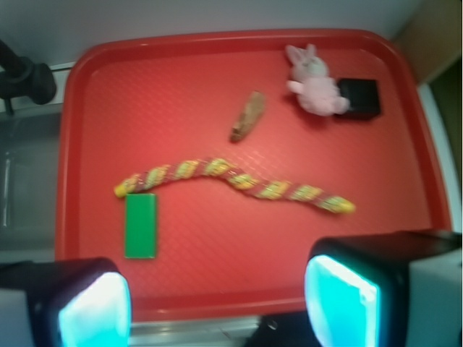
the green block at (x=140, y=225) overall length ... 60 mm
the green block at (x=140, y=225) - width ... 30 mm
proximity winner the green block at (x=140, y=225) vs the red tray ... the green block
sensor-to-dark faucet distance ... 247 mm
